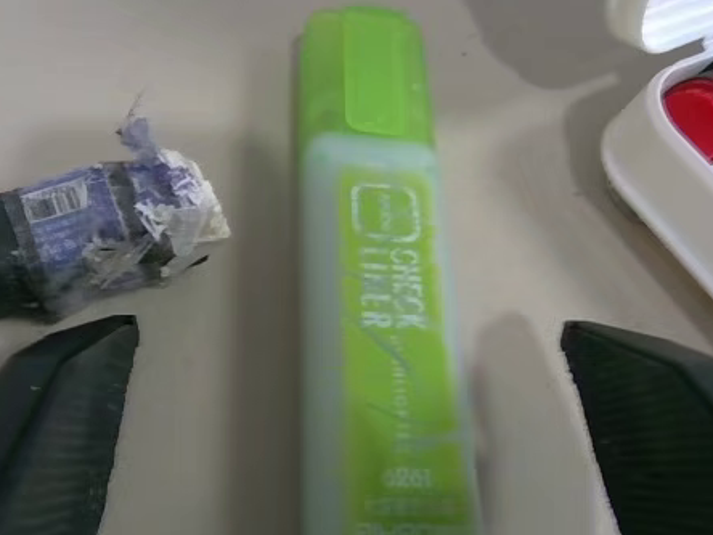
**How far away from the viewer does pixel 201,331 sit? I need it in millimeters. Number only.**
105

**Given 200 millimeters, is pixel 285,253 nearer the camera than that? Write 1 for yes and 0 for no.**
1

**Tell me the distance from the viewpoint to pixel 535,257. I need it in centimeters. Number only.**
12.7

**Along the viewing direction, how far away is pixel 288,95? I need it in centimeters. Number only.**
13.5

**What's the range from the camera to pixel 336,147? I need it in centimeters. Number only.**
10.9

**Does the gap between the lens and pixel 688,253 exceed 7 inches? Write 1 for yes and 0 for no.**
0

